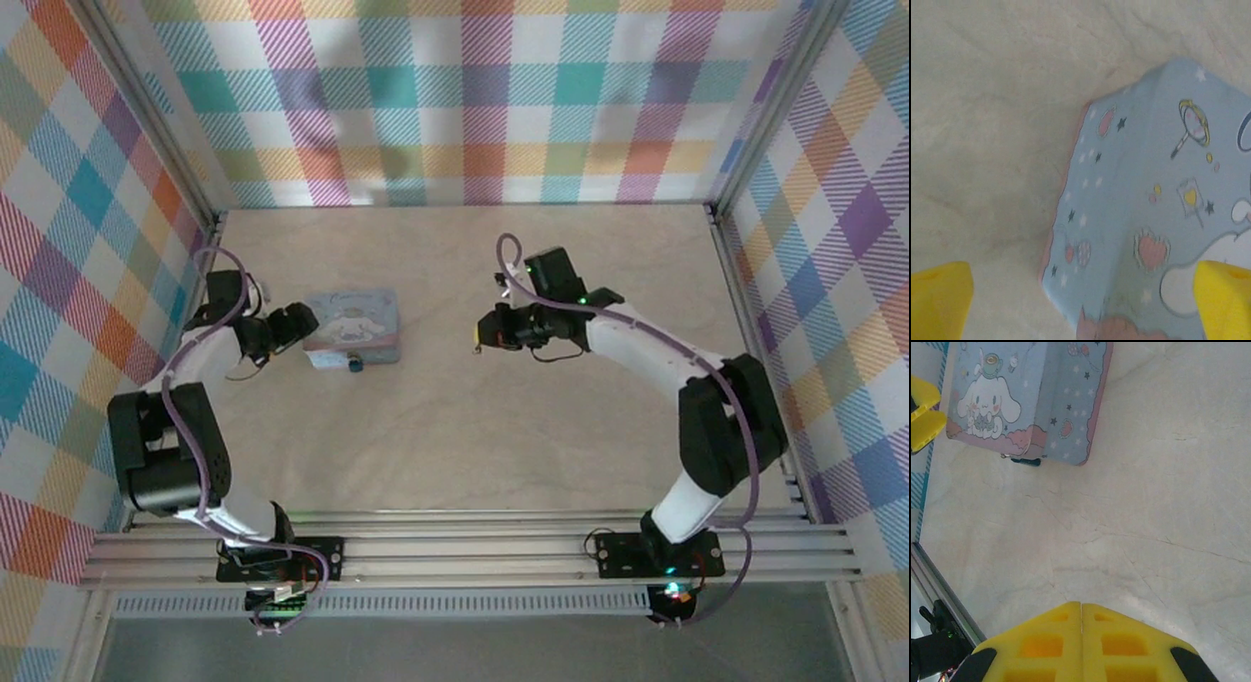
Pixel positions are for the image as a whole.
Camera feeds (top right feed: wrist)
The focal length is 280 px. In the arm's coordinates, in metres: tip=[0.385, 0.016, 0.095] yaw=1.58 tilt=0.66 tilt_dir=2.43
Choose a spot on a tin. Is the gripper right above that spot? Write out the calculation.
Tin: at (1155, 213)
Where the gripper would land: (1021, 235)
Gap right in the picture ≈ 0.031 m
Gap up in the picture ≈ 0.019 m
Picture right, in the arm's axes = (cos(yaw), sin(yaw)) = (cos(1.58), sin(1.58)) = (-0.009, 1.000)
Picture up, in the arm's axes = (-sin(yaw), cos(yaw)) = (-1.000, -0.009)
Move = gap right × picture right + gap up × picture up = 0.031 × (-0.009, 1.000) + 0.019 × (-1.000, -0.009) = (-0.019, 0.031) m
New position = tip + move = (0.385, 0.016) + (-0.019, 0.031) = (0.366, 0.047) m
Distance to move = √((-0.019)² + 0.031²) = 0.036 m
Lined up (within 0.02 m)? 0.036 ≥ 0.02, so no
